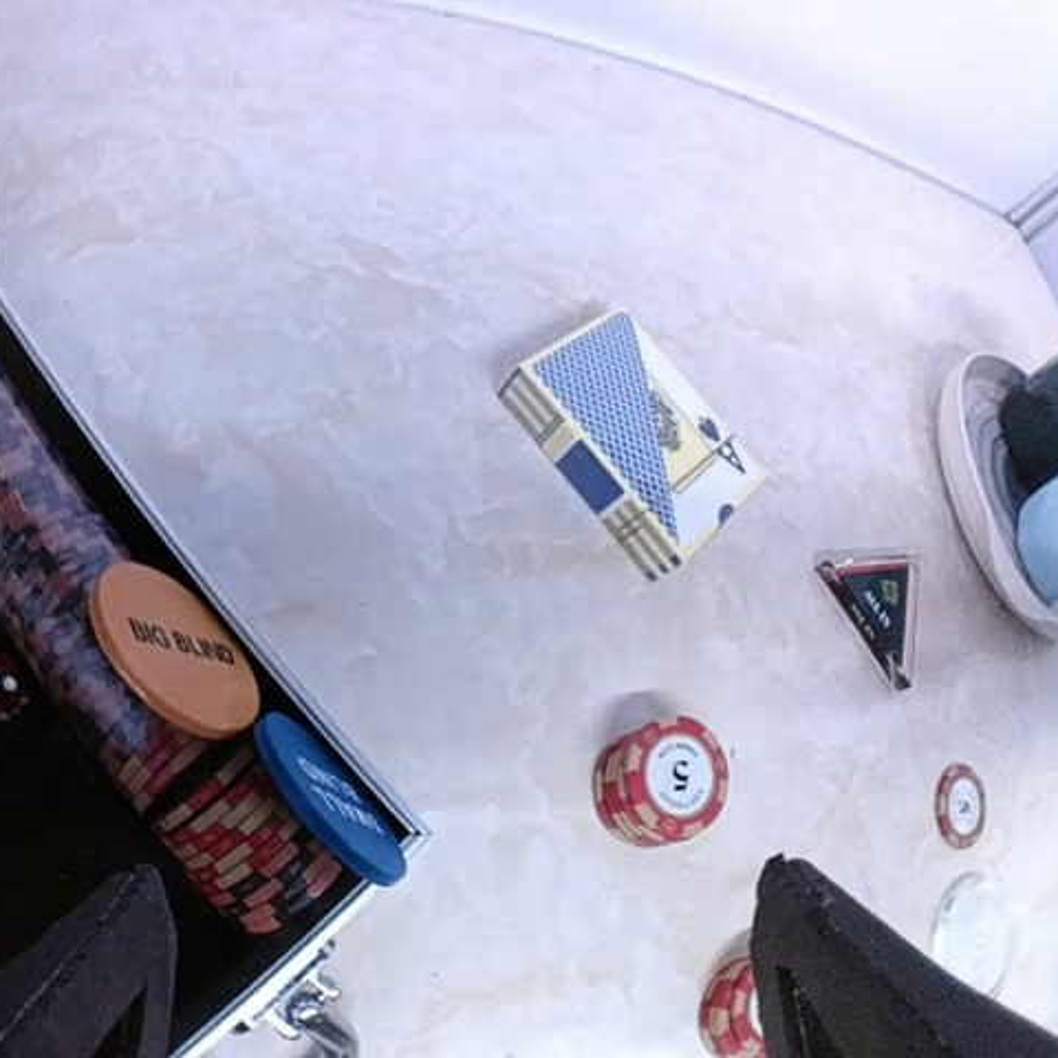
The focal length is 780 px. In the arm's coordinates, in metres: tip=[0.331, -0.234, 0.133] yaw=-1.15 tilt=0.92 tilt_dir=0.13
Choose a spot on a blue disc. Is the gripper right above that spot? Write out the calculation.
Blue disc: at (327, 799)
Where the gripper would land: (336, 890)
Offset right in the picture ≈ -0.004 m
Offset up in the picture ≈ 0.021 m
Picture right, in the arm's axes = (cos(yaw), sin(yaw)) = (cos(-1.15), sin(-1.15)) = (0.408, -0.913)
Picture up, in the arm's axes = (-sin(yaw), cos(yaw)) = (0.913, 0.408)
Move = offset right × picture right + offset up × picture up = -0.004 × (0.408, -0.913) + 0.021 × (0.913, 0.408) = (0.018, 0.012) m
Target = tip + move = (0.331, -0.234) + (0.018, 0.012) = (0.349, -0.222) m
Distance to move = √(0.018² + 0.012²) = 0.022 m
Lined up (within 0.02 m)? 0.022 ≥ 0.02, so no
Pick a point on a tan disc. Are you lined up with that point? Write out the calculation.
Tan disc: at (162, 638)
Where the gripper would land: (336, 890)
Offset right in the picture ≈ -0.043 m
Offset up in the picture ≈ 0.054 m
Picture right, in the arm's axes = (cos(yaw), sin(yaw)) = (cos(-1.15), sin(-1.15)) = (0.408, -0.913)
Picture up, in the arm's axes = (-sin(yaw), cos(yaw)) = (0.913, 0.408)
Move = offset right × picture right + offset up × picture up = -0.043 × (0.408, -0.913) + 0.054 × (0.913, 0.408) = (0.032, 0.061) m
Target = tip + move = (0.331, -0.234) + (0.032, 0.061) = (0.363, -0.173) m
Distance to move = √(0.032² + 0.061²) = 0.069 m
Lined up (within 0.02 m)? 0.069 ≥ 0.02, so no
